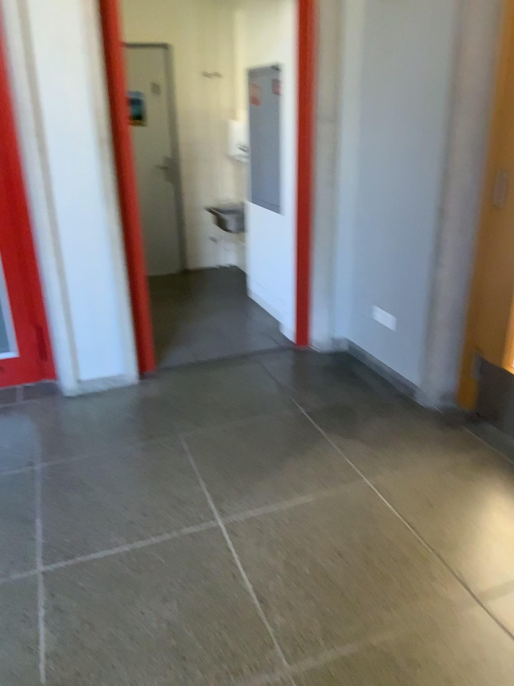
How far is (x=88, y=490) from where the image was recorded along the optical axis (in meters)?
2.44

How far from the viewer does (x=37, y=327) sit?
335cm

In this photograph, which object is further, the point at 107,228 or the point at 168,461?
the point at 107,228

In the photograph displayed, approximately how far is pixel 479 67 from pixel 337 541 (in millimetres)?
2074

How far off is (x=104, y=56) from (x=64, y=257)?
3.43 feet

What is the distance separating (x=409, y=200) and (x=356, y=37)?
3.22 ft

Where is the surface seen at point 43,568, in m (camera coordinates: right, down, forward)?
(-0.76, 0.83, 2.03)

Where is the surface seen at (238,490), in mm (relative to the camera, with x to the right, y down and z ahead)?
(-75, 656, 2418)

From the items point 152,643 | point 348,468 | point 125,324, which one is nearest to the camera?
point 152,643

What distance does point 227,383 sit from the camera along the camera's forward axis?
3.36m

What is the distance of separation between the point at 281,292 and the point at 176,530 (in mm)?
2077

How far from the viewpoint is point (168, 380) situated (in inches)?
134

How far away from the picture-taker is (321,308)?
12.4 feet

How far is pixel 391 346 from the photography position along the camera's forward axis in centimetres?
329

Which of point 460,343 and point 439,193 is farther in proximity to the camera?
point 460,343

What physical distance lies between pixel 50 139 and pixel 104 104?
1.15 ft

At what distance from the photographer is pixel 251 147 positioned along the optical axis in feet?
13.7

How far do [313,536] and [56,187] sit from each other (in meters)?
2.11

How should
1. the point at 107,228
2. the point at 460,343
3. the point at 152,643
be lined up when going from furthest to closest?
the point at 107,228 > the point at 460,343 > the point at 152,643

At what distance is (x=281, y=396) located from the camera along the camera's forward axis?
10.5 feet

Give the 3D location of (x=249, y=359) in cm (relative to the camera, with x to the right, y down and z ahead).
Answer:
(-4, 15, 367)

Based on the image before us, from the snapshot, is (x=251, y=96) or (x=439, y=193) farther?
(x=251, y=96)

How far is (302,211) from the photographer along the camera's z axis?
352cm
